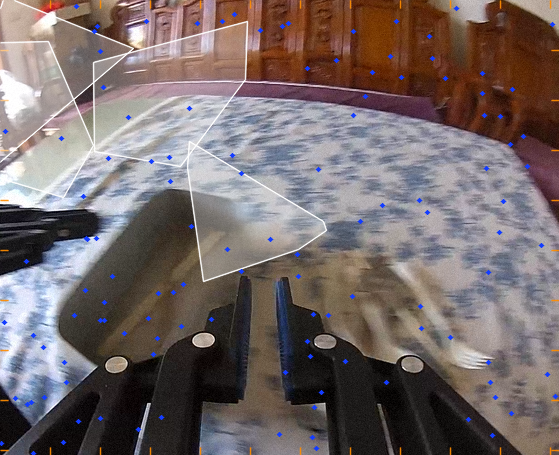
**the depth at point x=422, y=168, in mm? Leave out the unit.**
446

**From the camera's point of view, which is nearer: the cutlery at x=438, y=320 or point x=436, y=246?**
cutlery at x=438, y=320

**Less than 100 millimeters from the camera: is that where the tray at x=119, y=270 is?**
no

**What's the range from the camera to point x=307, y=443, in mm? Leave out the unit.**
170

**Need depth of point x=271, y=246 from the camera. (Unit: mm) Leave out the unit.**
322

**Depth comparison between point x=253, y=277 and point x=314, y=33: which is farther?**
point x=314, y=33

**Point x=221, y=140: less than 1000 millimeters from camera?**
yes

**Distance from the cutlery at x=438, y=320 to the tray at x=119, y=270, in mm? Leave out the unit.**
336

